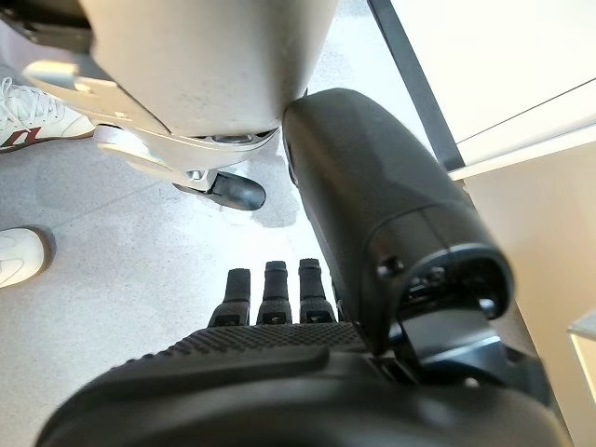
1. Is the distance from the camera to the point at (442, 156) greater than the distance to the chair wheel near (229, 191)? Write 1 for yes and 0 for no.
1
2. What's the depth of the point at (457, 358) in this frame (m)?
0.049 metres.
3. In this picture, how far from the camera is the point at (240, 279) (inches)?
4.9 inches.
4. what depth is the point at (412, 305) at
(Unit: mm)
54 millimetres.
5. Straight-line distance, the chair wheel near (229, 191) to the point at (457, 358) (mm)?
671 millimetres.
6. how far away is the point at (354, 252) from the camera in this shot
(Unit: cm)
5.6 centimetres.
